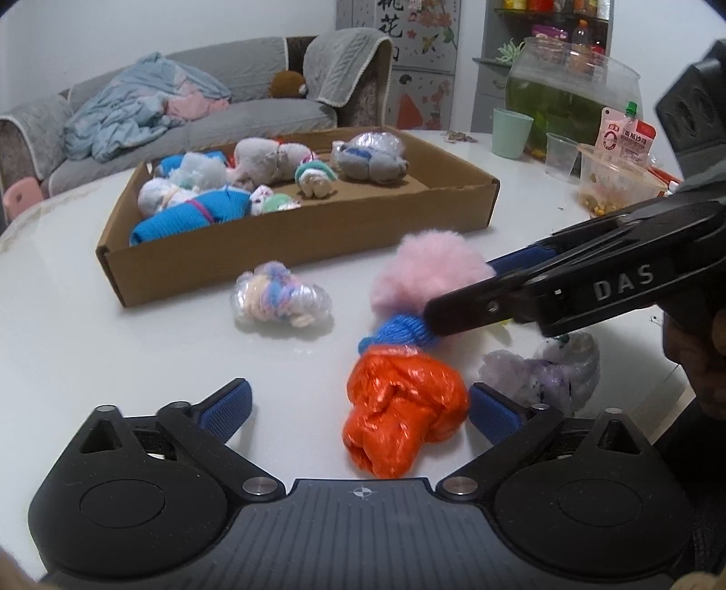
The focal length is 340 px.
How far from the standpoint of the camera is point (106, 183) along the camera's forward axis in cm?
40.9

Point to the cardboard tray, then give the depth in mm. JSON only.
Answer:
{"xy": [291, 241], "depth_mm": 229}

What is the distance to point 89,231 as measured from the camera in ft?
0.946

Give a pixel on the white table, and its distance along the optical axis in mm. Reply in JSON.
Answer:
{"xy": [114, 345], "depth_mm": 173}

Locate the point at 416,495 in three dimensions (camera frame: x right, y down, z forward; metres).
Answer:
(0.010, 0.035, 0.056)

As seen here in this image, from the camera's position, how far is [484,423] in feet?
0.380

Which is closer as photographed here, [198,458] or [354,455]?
[198,458]

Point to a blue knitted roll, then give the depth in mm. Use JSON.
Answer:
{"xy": [399, 331], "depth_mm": 154}

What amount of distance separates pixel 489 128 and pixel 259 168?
1.447m

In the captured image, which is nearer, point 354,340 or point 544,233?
point 354,340

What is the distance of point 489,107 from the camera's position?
4.323 feet

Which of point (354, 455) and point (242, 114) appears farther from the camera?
point (242, 114)

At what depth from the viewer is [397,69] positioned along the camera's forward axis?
128.7cm

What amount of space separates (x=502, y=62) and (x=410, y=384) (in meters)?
1.590

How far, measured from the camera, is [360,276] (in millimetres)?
233

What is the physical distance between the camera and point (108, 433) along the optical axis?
0.070 meters

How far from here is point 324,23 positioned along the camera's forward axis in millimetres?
1367

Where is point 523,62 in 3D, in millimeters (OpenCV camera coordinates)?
(311, -475, 475)

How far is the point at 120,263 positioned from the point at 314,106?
125.2 centimetres

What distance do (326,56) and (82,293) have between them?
4.341 feet
